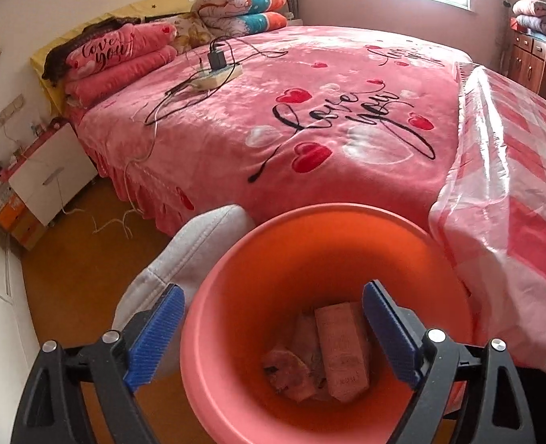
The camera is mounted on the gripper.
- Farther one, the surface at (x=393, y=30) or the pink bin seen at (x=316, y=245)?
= surface at (x=393, y=30)
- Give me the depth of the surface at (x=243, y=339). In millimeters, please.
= 206
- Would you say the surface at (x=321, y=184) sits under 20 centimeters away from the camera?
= No.
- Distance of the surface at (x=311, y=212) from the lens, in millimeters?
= 212
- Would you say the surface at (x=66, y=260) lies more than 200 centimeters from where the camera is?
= No.
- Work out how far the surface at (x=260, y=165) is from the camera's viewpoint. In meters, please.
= 0.336
